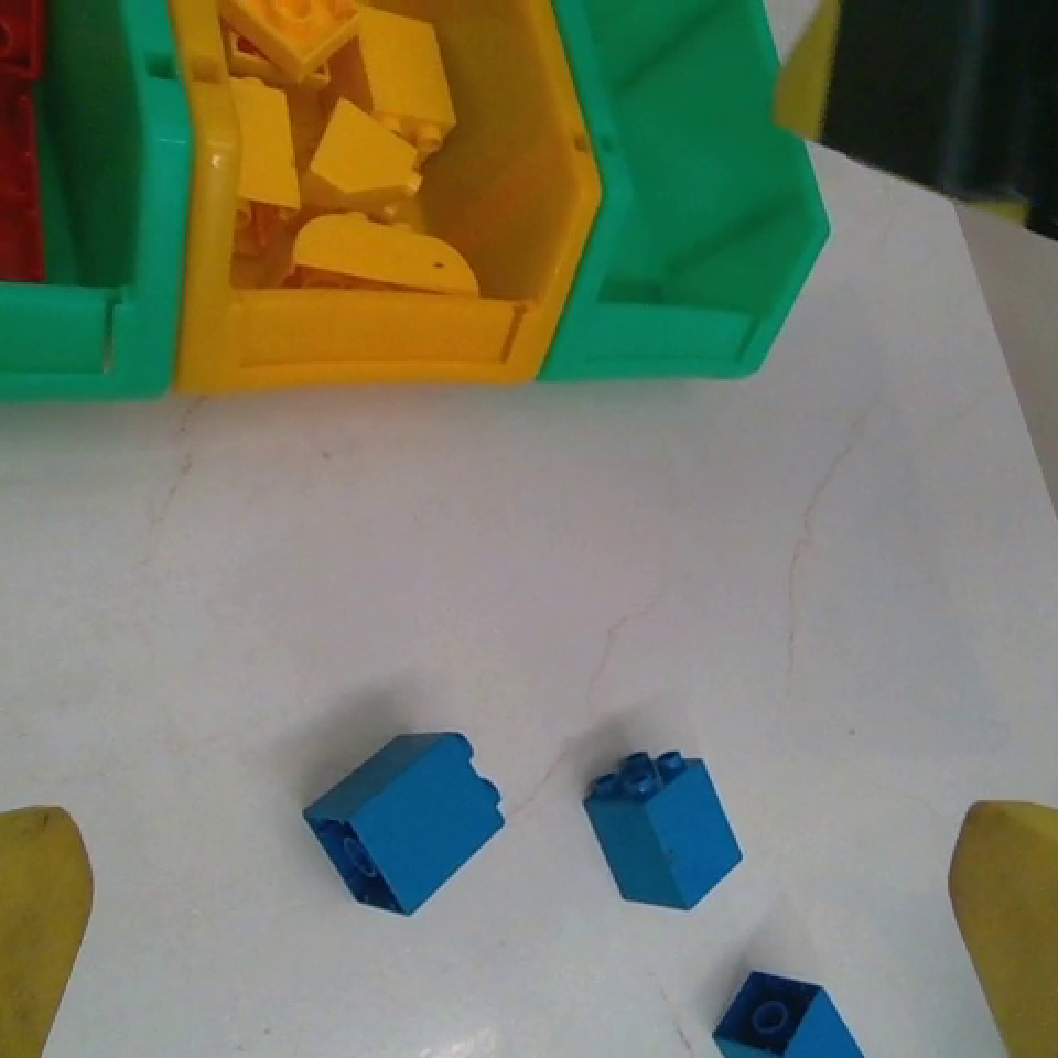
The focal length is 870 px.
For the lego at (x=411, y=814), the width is 4.8 centimeters.
